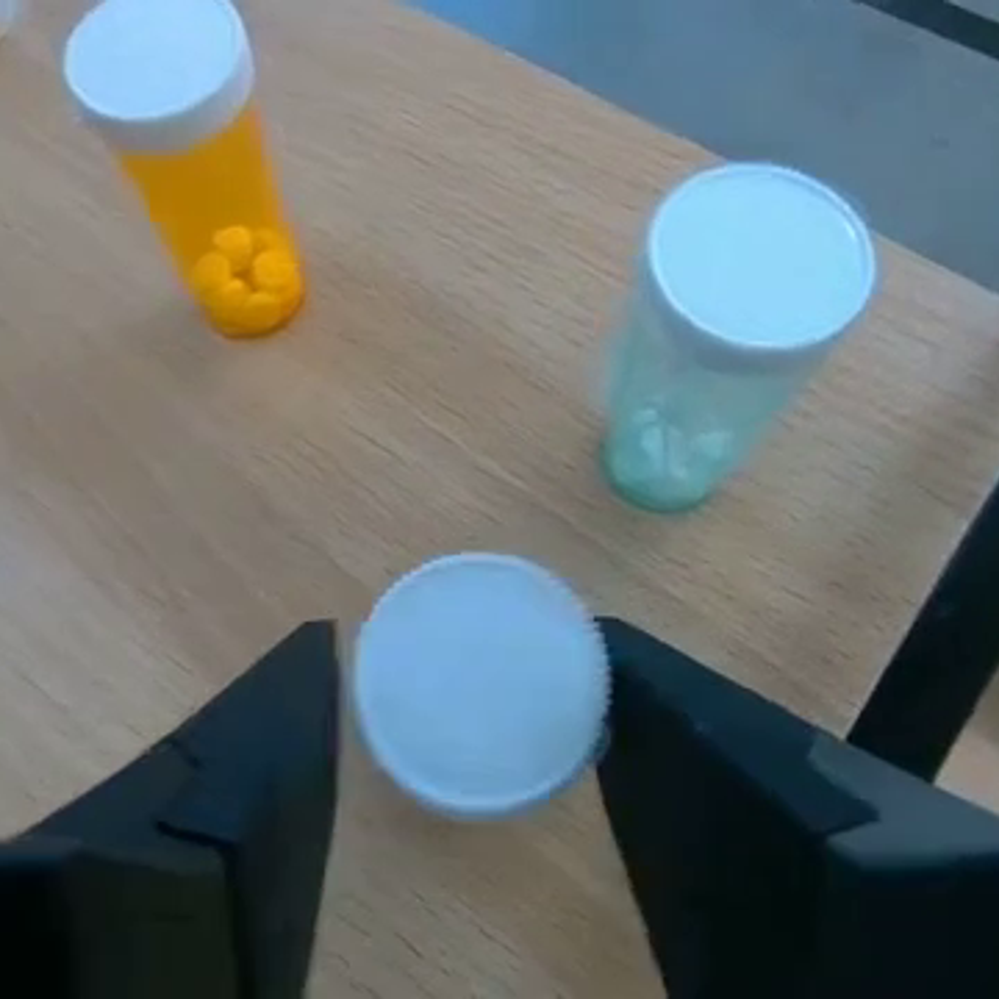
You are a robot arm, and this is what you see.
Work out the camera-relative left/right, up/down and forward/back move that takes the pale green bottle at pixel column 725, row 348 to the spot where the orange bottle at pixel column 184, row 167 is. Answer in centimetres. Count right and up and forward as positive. (-6.9, 3.2, 2.9)
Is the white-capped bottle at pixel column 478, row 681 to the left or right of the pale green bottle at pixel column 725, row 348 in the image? left
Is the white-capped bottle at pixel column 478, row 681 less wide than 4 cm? yes
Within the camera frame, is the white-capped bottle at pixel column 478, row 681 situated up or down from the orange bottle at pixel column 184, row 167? down
